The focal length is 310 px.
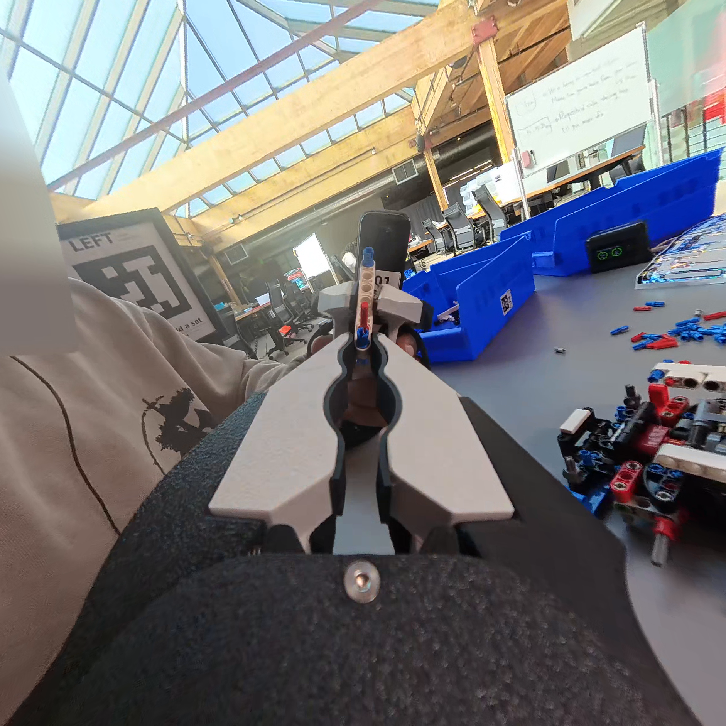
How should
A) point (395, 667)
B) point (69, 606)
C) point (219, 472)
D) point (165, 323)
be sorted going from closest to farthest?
point (395, 667) < point (219, 472) < point (69, 606) < point (165, 323)

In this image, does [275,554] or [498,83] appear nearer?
[275,554]

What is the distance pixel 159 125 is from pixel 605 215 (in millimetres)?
5981

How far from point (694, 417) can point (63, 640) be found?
35.3cm

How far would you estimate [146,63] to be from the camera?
4.378 meters

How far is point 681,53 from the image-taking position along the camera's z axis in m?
3.531

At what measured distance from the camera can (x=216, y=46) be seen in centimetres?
459.2

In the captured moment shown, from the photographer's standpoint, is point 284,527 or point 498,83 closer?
point 284,527

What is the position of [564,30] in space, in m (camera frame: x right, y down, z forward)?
(2.986, -4.914, 4.617)

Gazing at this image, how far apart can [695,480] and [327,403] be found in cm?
17.8

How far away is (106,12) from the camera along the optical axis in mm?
3754

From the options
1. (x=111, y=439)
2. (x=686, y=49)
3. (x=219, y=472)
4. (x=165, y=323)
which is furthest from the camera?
(x=686, y=49)

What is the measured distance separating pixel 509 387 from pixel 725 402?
0.522ft

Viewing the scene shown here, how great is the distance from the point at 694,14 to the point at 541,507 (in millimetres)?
6120

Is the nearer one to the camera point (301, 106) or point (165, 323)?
point (165, 323)

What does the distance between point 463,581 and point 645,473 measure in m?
0.165

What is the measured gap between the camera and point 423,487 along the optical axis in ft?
0.223

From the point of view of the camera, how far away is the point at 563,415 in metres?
0.253

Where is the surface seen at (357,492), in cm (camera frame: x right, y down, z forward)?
(-0.5, 11.5, 27.3)

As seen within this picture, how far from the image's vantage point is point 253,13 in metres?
4.499

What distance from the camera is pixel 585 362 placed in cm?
30.5

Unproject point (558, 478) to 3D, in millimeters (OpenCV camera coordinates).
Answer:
(129, 77, 204)

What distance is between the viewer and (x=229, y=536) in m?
0.059
